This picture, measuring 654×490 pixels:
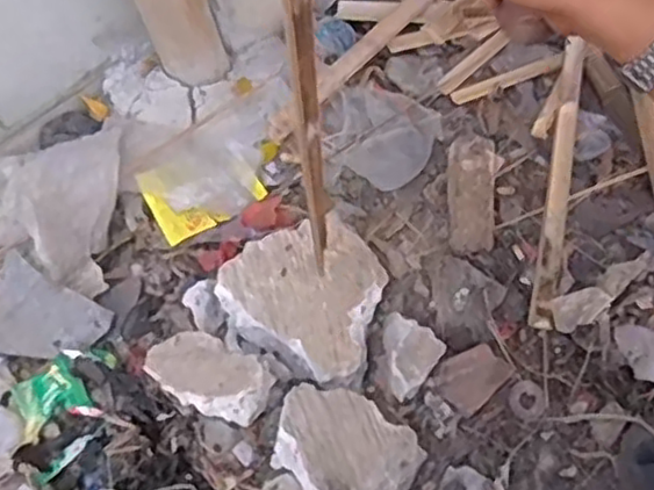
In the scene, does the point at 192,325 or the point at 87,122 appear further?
the point at 87,122

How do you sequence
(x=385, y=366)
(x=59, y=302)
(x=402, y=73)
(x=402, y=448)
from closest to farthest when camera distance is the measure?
1. (x=402, y=448)
2. (x=385, y=366)
3. (x=59, y=302)
4. (x=402, y=73)

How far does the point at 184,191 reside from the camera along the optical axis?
1054mm

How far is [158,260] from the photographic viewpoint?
3.515 feet

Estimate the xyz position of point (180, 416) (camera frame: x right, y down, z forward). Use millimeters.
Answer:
(-169, 201, 930)

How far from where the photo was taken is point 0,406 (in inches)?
38.73

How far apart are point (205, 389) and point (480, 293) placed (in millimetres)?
338

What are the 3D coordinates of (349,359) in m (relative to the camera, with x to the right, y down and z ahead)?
(0.027, 0.134, 0.900)

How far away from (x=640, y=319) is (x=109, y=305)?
2.206 ft

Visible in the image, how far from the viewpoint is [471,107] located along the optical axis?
107.8 centimetres

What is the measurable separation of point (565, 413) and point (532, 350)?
0.277 ft

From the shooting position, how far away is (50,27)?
1.054m

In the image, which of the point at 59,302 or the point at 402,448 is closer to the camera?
the point at 402,448

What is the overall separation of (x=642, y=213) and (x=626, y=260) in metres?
0.091

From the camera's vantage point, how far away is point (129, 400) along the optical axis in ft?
3.099

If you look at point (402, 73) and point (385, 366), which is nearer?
point (385, 366)

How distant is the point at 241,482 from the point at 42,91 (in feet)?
1.960

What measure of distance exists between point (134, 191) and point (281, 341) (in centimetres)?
30.8

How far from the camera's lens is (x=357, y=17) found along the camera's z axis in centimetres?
117.4

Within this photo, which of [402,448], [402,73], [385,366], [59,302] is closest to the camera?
[402,448]

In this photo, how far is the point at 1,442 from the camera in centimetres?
97.8

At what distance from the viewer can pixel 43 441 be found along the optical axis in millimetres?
944

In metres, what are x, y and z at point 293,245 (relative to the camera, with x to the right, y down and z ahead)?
(-0.041, 0.000, 0.986)
